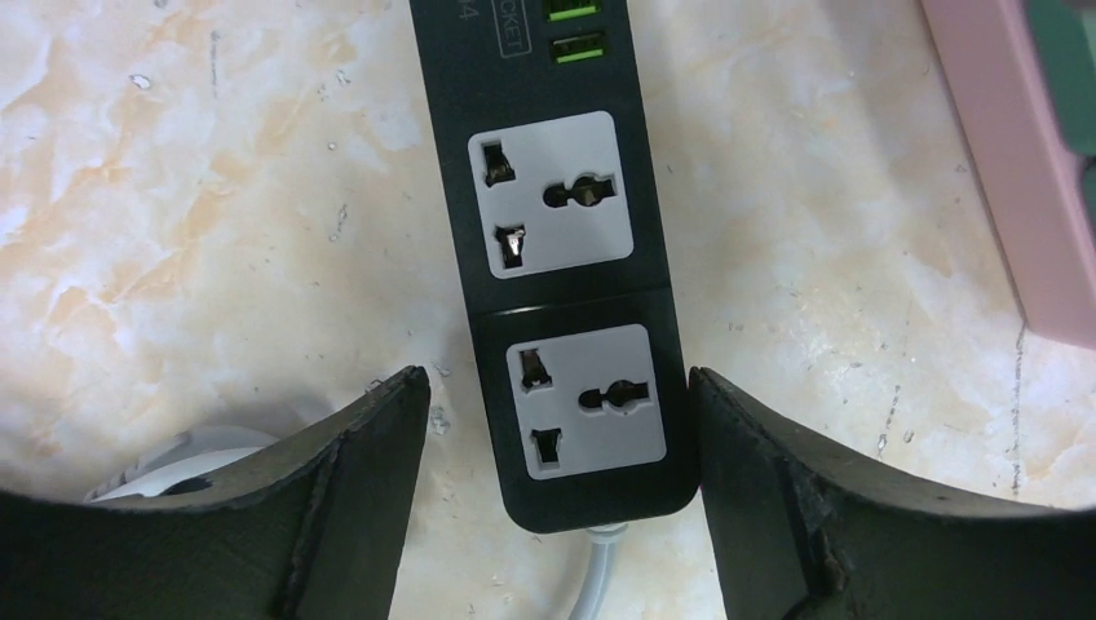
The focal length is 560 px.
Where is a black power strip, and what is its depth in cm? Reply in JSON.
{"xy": [530, 74], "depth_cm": 12.5}
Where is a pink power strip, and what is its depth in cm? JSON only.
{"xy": [1029, 168], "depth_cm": 13.6}
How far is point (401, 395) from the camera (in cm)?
12.4
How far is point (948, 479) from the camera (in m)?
0.16
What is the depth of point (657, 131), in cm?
15.7
